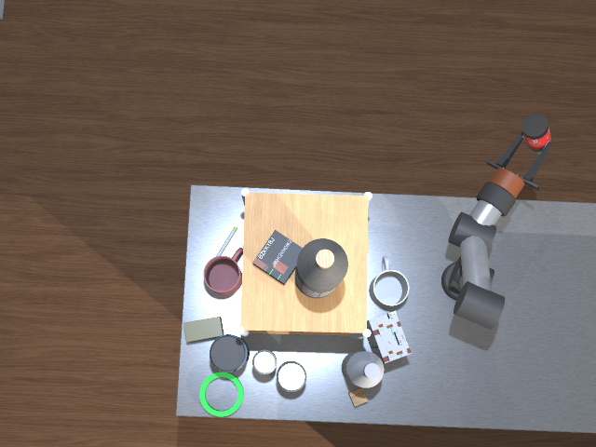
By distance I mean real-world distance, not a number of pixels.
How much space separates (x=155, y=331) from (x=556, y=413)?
133.5 cm

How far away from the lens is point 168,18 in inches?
110.38

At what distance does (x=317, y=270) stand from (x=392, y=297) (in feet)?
1.968

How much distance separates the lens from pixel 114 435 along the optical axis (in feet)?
8.438

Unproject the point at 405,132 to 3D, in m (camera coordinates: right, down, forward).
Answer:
(0.374, -0.316, 2.755)

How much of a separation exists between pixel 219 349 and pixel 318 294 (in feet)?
1.101

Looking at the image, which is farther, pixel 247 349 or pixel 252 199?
pixel 247 349

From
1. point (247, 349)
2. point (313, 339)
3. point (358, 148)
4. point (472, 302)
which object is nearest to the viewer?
point (472, 302)

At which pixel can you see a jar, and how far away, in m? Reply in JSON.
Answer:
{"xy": [229, 353], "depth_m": 1.698}

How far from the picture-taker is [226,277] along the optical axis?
186.9 centimetres

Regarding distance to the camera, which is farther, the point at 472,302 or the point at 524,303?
the point at 524,303

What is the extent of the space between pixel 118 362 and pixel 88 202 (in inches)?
21.66

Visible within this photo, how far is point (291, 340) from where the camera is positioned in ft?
6.080

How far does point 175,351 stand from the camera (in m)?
2.619

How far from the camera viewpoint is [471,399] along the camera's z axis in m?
1.840

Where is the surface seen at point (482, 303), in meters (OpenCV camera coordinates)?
(0.362, 0.156, 1.549)

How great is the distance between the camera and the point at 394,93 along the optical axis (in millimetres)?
2776

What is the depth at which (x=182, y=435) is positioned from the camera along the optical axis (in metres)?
2.576
